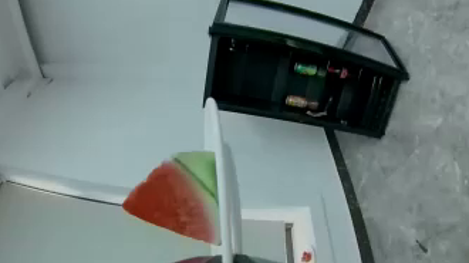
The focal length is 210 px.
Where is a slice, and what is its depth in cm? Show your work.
Location: (174, 198)
Edge pixels: (171, 157), (171, 231)
Span in pixels = 231 - 157 = 74 px
Actual span ≈ 4.0 cm
Distance = focal length * actual span / span in pixels = 210 * 4.0 / 74 = 11.4 cm
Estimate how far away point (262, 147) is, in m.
1.499
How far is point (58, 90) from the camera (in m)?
1.635
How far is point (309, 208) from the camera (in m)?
1.224
